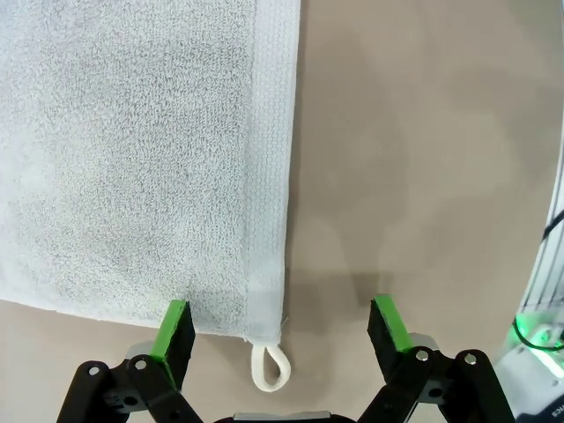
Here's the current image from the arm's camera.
[request] Find the distance between point (557, 207) and point (414, 233).
(A) 30 centimeters (B) 14 centimeters
[reply] (A)
[request] Checking: how far is point (414, 233) from my camera right now?
(A) 2 centimeters (B) 4 centimeters (C) 14 centimeters (D) 7 centimeters
[reply] (C)
[request] Pick the nearer of point (515, 370) and the beige table located at (423, 132).
(A) the beige table located at (423, 132) (B) point (515, 370)
[reply] (A)
[request] If you stretched a string from the beige table located at (423, 132) straight to point (368, 100), how long would it be? Round it.
[reply] 3 centimeters.
[request] From this vantage point, how far off is point (557, 207)?
(A) 28 centimeters (B) 39 centimeters (C) 55 centimeters
[reply] (A)
